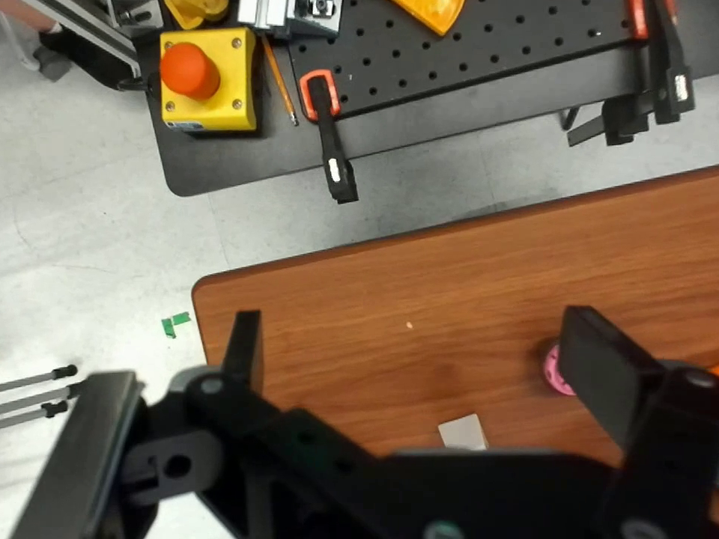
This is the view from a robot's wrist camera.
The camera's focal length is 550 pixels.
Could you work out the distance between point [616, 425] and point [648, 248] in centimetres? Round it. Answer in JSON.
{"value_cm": 38}
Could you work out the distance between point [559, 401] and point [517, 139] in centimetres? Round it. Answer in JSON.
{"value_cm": 83}
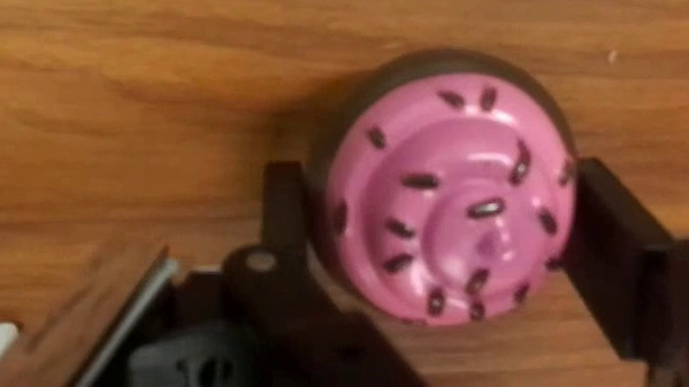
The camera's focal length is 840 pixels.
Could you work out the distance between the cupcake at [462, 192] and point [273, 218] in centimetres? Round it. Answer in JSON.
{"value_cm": 3}
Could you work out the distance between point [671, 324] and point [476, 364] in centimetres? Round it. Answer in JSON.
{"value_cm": 9}
